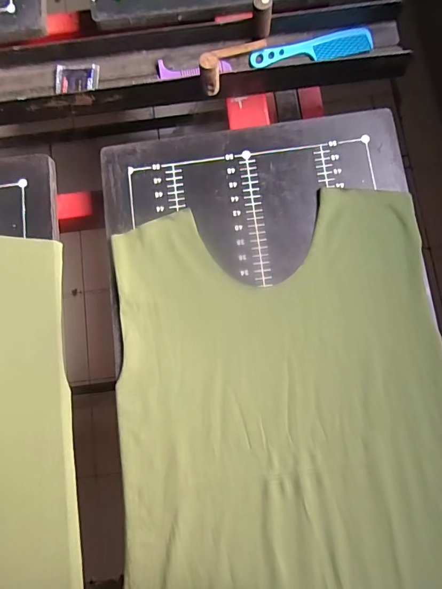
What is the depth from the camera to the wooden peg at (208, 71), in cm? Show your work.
Edges: (208, 52), (210, 96)
Actual size across the line of sight ≈ 5.8 cm
Apparent size = sqrt((210 - 208)^2 + (96 - 52)^2) = 44 px
Focal length ≈ 390 px
Distance from the camera = focal length * actual size / apparent size = 390 * 5.8 / 44 = 51.4 cm
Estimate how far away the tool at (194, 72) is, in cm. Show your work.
Edges: (156, 69), (232, 69)
Actual size across the line of sight ≈ 10.6 cm
Apparent size = 232 - 156 = 76 px
Distance from the camera = focal length * actual size / apparent size = 390 * 10.6 / 76 = 54.4 cm
